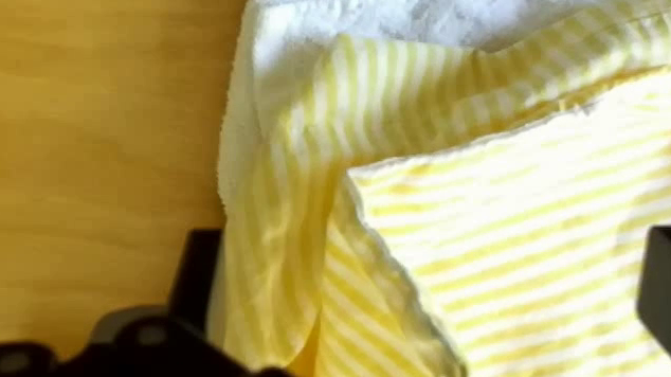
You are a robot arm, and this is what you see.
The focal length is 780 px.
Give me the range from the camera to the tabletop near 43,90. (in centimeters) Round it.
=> approx. 28 cm
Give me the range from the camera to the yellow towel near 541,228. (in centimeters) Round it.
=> approx. 28 cm
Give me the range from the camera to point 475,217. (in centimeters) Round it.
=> approx. 26 cm
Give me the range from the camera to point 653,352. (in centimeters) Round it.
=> approx. 29 cm
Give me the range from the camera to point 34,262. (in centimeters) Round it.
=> approx. 30 cm
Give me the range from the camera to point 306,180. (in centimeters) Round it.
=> approx. 24 cm
